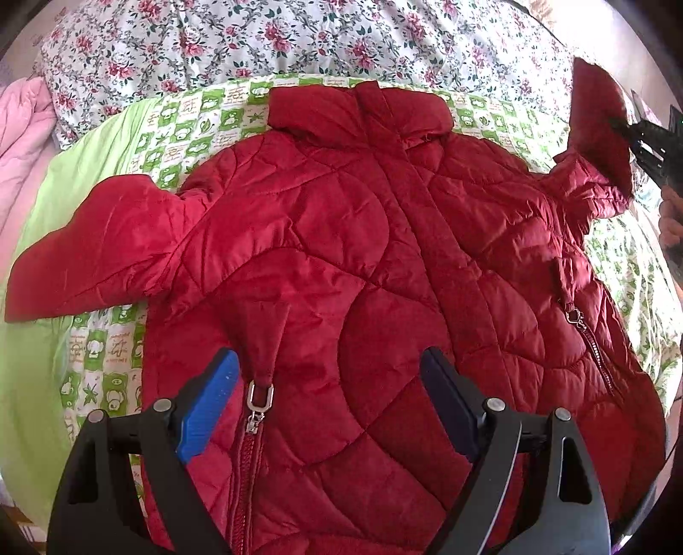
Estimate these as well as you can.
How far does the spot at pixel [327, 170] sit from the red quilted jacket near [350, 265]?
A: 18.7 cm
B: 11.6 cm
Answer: B
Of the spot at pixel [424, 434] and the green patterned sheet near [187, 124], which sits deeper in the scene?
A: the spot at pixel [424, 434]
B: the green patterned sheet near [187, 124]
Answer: B
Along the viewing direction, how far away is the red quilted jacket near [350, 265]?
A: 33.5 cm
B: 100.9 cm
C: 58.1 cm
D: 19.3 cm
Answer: D
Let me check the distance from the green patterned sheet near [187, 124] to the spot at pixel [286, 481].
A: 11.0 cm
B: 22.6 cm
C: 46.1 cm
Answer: C
